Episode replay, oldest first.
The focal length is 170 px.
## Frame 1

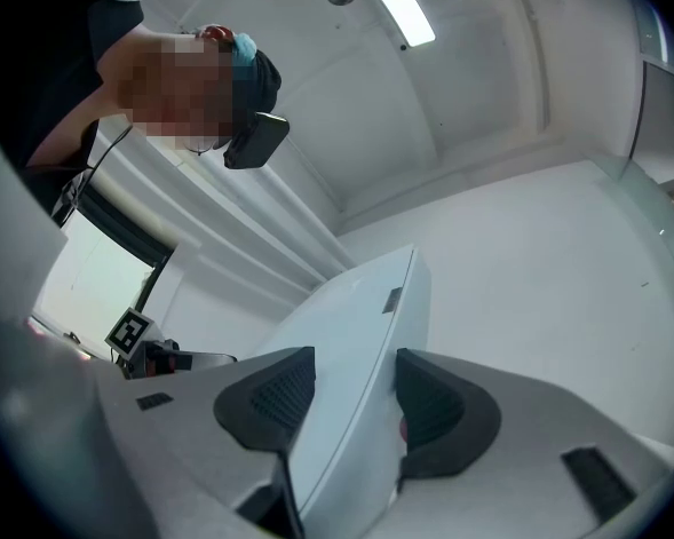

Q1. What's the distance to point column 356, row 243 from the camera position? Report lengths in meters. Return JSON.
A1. {"value_m": 1.45}

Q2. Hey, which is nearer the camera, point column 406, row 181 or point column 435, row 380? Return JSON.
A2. {"value": "point column 435, row 380"}

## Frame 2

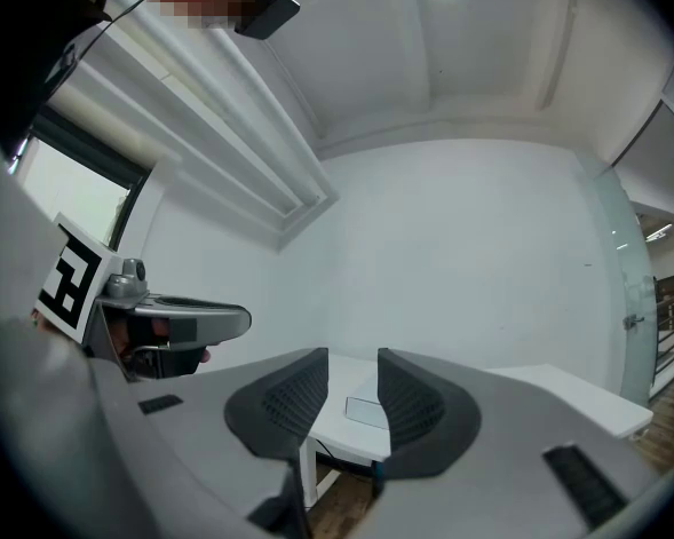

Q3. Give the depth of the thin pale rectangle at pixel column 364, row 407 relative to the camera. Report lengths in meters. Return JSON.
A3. {"value_m": 0.33}

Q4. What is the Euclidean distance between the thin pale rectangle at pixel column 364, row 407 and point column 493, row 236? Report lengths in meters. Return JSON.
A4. {"value_m": 1.05}

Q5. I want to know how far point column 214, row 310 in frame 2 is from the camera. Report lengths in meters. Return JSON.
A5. {"value_m": 0.13}

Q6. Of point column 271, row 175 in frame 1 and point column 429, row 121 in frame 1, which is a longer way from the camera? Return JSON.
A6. {"value": "point column 429, row 121 in frame 1"}

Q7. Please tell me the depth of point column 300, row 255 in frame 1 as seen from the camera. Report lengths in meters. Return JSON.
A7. {"value_m": 1.18}

